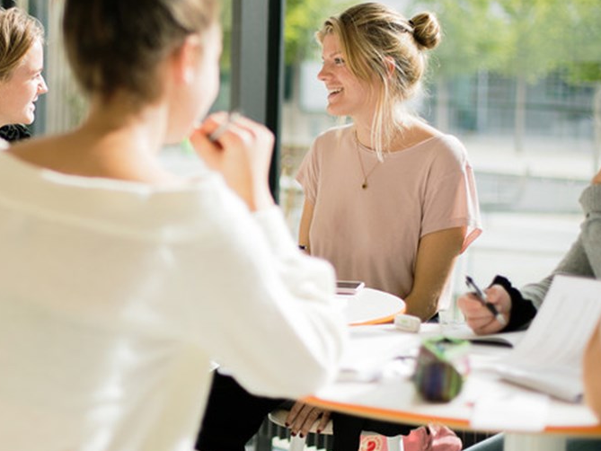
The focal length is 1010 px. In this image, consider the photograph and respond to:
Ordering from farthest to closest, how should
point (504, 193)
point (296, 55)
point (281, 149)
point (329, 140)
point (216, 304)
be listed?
point (296, 55) → point (504, 193) → point (281, 149) → point (329, 140) → point (216, 304)

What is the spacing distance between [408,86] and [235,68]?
2.05 ft

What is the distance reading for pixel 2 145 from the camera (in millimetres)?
1329

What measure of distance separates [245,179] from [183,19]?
0.31 meters

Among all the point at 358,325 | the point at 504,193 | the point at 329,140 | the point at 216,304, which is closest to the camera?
the point at 216,304

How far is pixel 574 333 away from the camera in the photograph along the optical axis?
1575mm

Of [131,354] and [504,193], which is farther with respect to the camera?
[504,193]

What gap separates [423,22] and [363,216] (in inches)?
20.8

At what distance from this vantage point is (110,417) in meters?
1.19

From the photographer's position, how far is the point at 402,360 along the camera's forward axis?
1.63 metres

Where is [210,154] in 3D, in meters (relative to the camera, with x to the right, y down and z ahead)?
(-0.14, -0.11, 1.52)

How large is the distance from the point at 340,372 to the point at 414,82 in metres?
1.28

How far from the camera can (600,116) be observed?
212 centimetres

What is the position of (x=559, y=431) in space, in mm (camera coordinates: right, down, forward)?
(340, 271, 1325)

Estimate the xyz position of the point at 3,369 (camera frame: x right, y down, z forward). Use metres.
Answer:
(-0.34, 0.17, 1.17)

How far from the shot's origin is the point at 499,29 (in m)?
9.13

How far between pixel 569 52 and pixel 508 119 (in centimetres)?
82

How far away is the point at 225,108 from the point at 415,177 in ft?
3.93

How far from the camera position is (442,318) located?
1941 mm

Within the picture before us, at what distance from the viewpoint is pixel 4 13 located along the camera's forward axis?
8.17ft

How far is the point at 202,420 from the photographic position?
89.8 inches

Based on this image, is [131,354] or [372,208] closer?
[131,354]

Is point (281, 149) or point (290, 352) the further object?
point (281, 149)
